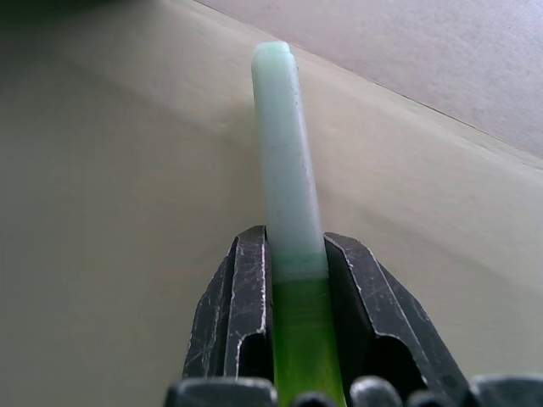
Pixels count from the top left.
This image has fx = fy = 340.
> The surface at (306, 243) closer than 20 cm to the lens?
yep
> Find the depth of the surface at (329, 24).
approximately 15.0 cm
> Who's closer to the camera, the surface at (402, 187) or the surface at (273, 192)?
the surface at (273, 192)
